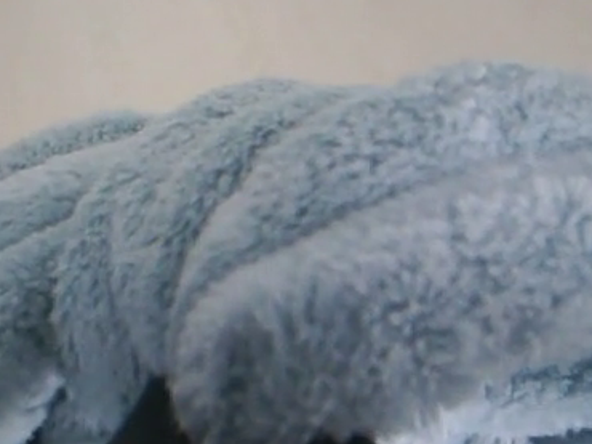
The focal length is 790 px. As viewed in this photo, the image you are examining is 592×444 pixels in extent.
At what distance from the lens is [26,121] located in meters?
0.441

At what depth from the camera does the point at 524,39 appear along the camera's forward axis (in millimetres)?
519

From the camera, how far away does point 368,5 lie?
518 millimetres

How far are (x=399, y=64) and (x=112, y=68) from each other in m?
0.177

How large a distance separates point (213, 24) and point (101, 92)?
0.086 m

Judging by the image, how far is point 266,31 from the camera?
1.634 feet

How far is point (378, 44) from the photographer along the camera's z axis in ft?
1.649

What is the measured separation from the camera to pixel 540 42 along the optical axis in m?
0.521

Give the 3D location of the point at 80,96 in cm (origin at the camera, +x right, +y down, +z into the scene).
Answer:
(-12.7, -7.4, 45.6)

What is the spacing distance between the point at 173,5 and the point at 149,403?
43.5cm

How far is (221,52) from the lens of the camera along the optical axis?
1.592 ft

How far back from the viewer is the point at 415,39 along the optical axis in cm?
50.8

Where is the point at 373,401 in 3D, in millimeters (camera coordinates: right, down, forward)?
(9, 20, 90)
